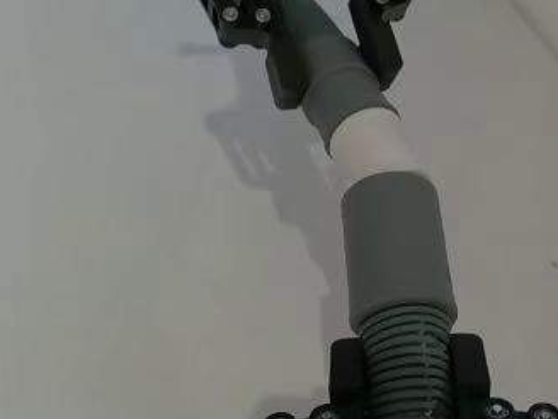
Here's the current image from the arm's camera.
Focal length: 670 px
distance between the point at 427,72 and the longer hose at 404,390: 15.6 inches
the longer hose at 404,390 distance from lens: 6.2 inches
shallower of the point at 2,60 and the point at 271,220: the point at 271,220
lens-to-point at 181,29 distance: 18.6 inches
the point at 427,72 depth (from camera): 20.2 inches
